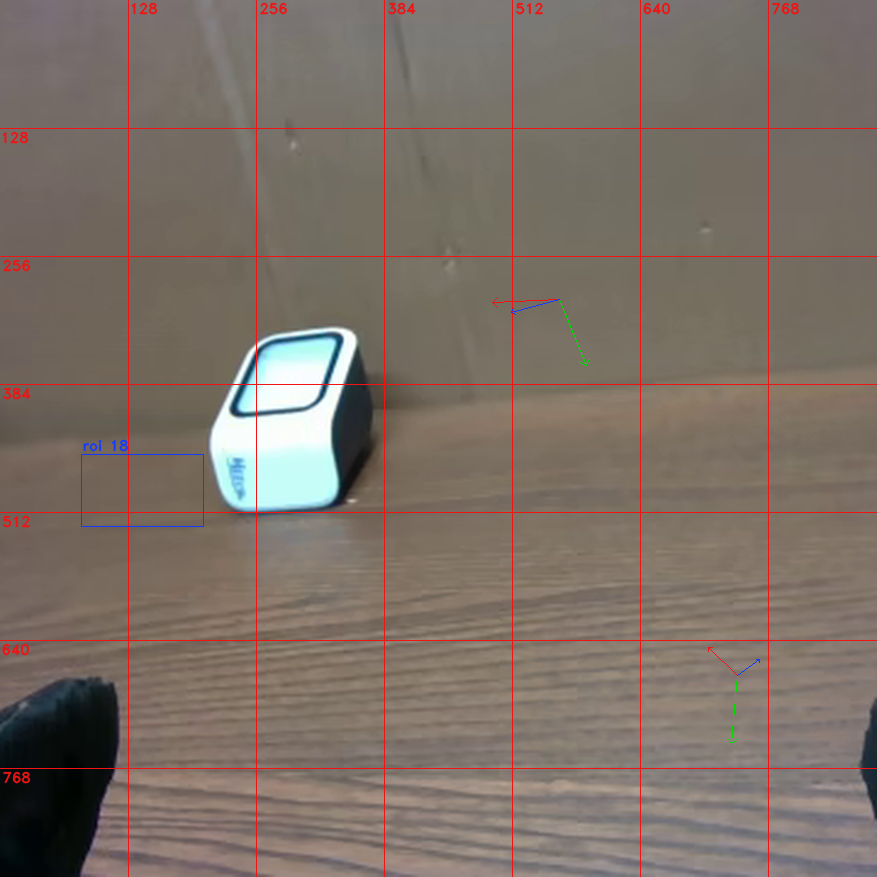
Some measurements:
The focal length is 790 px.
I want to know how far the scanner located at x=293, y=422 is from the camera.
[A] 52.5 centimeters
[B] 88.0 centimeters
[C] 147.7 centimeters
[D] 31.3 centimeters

A

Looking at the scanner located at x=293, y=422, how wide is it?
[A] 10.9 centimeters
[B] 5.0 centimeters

A

